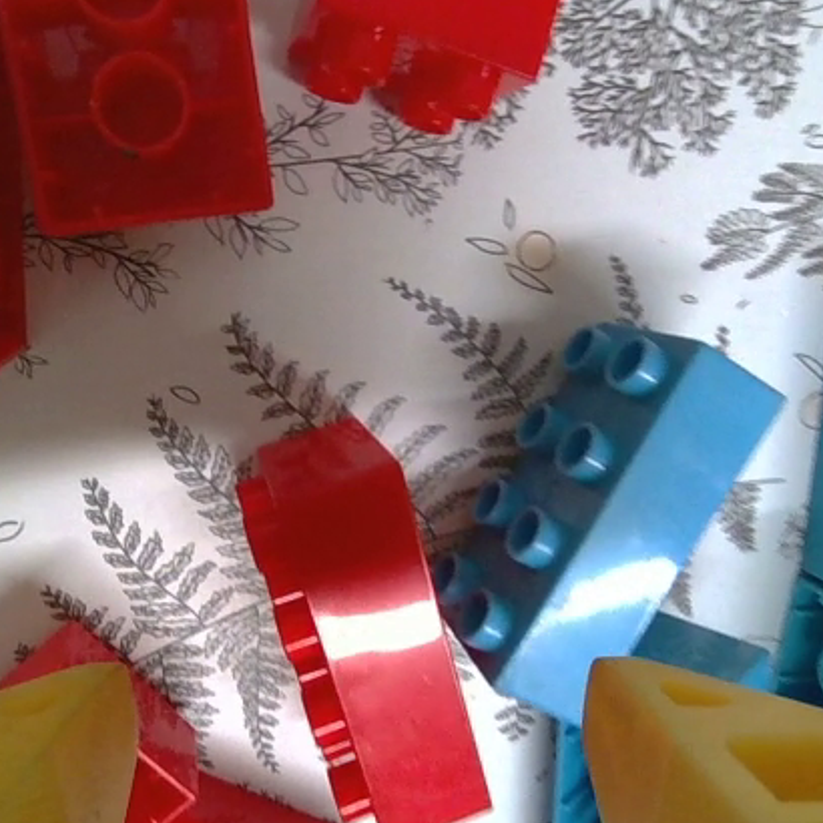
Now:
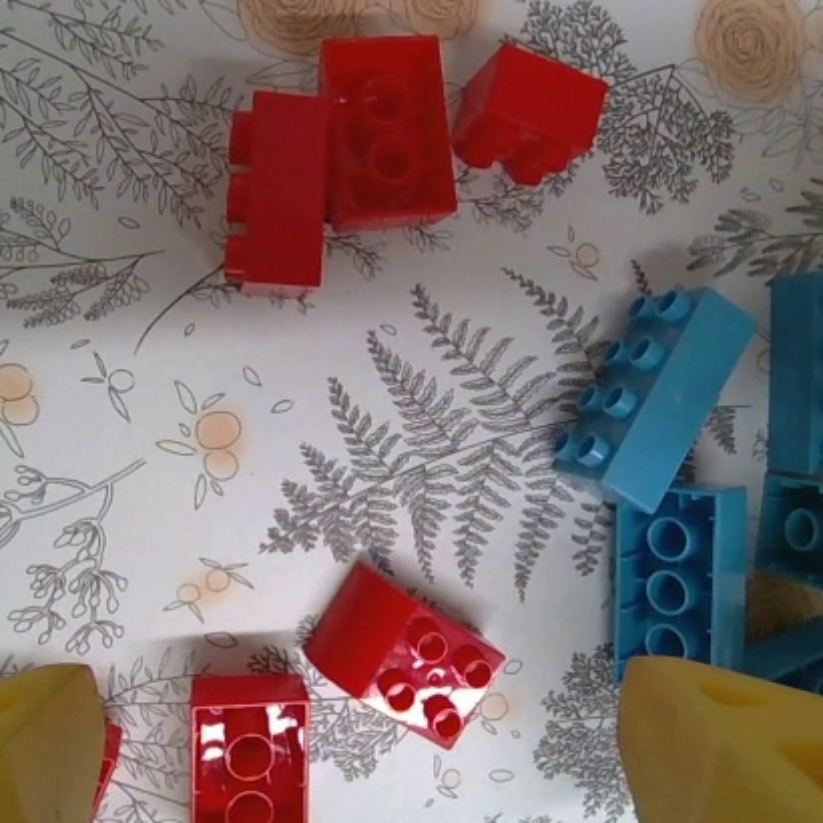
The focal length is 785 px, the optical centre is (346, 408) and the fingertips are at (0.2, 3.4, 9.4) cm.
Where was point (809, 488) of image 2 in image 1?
out of view
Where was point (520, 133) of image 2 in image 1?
[399, 45]
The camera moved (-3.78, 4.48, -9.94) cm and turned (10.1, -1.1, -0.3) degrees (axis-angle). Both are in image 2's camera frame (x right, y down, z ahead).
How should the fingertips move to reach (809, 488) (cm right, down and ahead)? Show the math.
In image 1: out of view, so can't triangulate
Depth by eye ≈ 24.4 cm
Right of the camera ≈ 14.6 cm
Down from the camera ≈ 2.5 cm
Offset = (right, down, depth) - fingertips = (14.6, 2.5, 24.4) - (0.2, 3.4, 9.4) = (14.4, -0.9, 15.0) cm
Between the fingers? no
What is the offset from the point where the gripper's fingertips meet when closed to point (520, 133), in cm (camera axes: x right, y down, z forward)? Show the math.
In image 1: (399, 45)
Lens distortion: small
Corrected for the turn = (399, 45) rotated by (-10.1, 1.1, 0.3) degrees = (412, 202)
Shift in x = 412 - 520 = -108 px
Pixels from centre = 412 - 346 = 66 px
Depth = (focal length × move right - pixels from centre × move ahead) / shift = (785 × (-3.78) - 66 × (-9.94)) / (-108) = (-2967.3 - (-656.04)) / (-108) = -2311.26 / (-108) = 21.4 cm
Right of the camera = (x - centre x) × depth / focal length = (520 - 346) × 21.4 / 785 = 4.7 cm
Down from the camera = (y - centre y) × depth / focal length = (133 - 408) × 21.4 / 785 = -7.5 cm
Offset = (right, down, depth) - fingertips = (4.7, -7.5, 21.4) - (0.2, 3.4, 9.4) = (4.5, -10.9, 12.0) cm
Between the fingers? no
